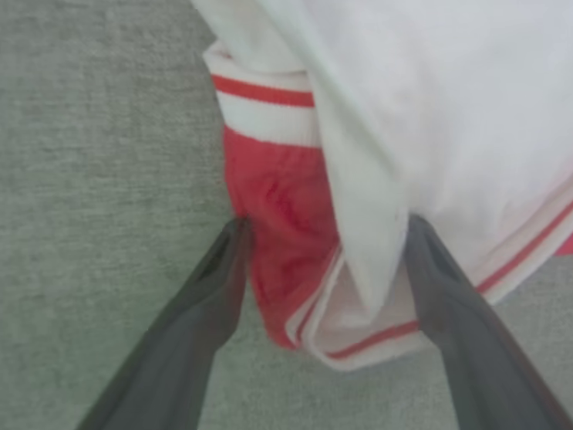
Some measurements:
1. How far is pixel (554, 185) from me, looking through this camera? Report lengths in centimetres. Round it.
11 centimetres.
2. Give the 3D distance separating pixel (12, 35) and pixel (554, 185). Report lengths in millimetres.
156 millimetres.
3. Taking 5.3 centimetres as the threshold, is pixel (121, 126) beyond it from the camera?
Yes.
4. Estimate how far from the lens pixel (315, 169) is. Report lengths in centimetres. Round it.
10 centimetres.
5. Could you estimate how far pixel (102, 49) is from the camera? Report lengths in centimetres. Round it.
10 centimetres.
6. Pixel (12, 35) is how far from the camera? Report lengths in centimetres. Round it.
9 centimetres.
